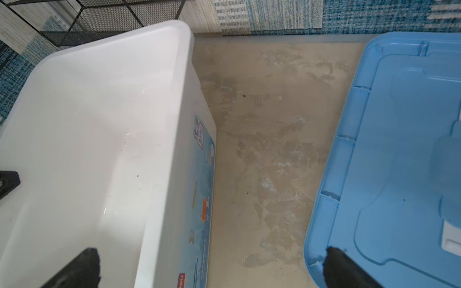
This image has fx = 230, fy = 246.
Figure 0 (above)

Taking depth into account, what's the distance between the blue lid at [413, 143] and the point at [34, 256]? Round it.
about 46 centimeters

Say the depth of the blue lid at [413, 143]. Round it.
about 29 centimeters

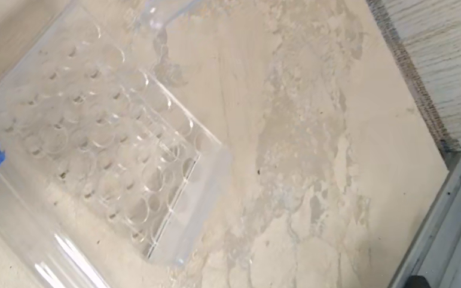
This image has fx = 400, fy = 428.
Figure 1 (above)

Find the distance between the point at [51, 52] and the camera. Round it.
about 22 centimeters

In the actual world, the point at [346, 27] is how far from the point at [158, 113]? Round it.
about 27 centimeters

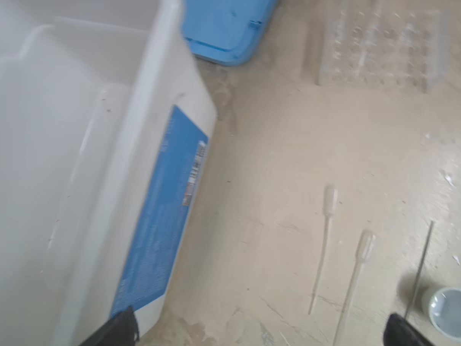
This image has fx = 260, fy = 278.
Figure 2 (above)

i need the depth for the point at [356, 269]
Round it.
about 27 centimeters

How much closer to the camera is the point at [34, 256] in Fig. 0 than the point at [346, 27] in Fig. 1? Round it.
19 centimeters

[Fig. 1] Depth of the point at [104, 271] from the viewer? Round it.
about 23 centimeters

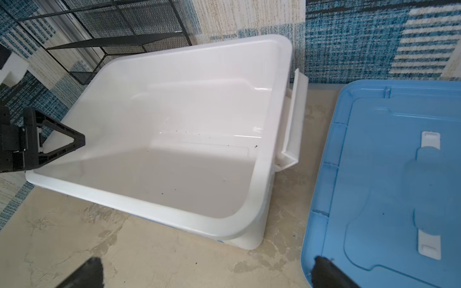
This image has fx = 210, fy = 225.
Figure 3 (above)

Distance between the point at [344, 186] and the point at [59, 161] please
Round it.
about 42 centimeters

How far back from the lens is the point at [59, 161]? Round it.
about 30 centimeters

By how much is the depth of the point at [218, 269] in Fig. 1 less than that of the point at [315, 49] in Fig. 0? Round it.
10 centimeters

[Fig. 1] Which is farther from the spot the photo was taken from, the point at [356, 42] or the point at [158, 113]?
the point at [356, 42]

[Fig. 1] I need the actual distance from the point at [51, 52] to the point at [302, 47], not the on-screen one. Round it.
about 25 centimeters

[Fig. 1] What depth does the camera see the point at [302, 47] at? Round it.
about 39 centimeters

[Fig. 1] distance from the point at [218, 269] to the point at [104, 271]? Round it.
about 8 centimeters

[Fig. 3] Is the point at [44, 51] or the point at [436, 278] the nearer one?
the point at [436, 278]

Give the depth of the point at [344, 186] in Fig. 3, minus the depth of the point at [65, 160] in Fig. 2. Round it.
-6 centimeters

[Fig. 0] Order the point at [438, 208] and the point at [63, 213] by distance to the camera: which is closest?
the point at [438, 208]

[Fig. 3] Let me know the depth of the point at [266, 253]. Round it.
about 30 centimeters

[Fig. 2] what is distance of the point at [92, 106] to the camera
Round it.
about 40 centimeters

